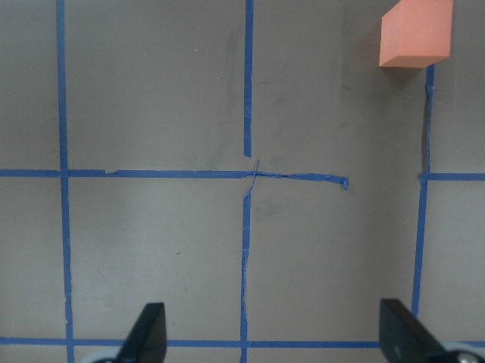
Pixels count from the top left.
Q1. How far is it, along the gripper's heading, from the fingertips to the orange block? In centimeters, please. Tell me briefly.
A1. Close to 26.2 centimeters.

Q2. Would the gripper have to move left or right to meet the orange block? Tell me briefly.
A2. That's right.

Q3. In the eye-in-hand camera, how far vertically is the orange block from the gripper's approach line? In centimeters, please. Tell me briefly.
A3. Nudge it 21.0 centimeters up.

